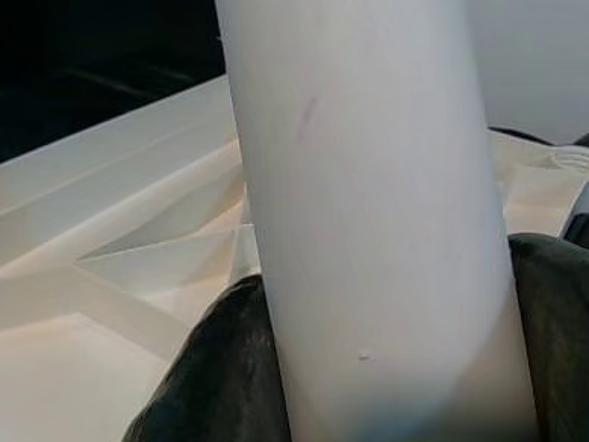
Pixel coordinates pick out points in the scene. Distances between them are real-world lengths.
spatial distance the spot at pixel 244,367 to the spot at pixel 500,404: 3.1 centimeters
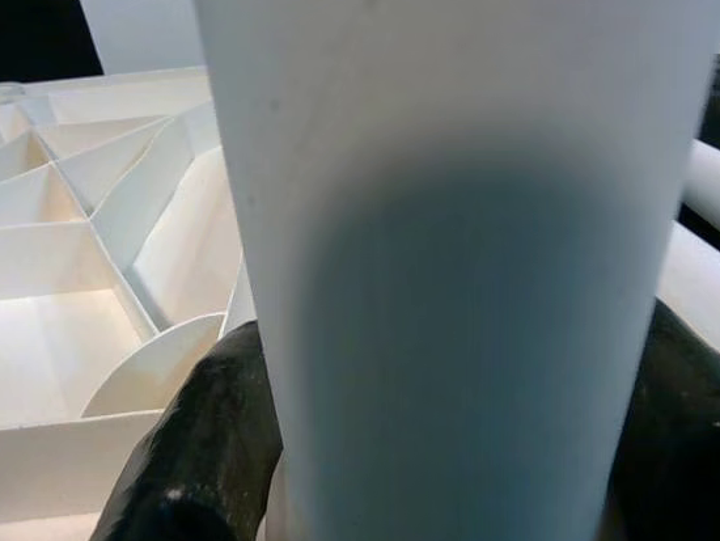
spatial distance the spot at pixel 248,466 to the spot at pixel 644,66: 5.9 centimeters
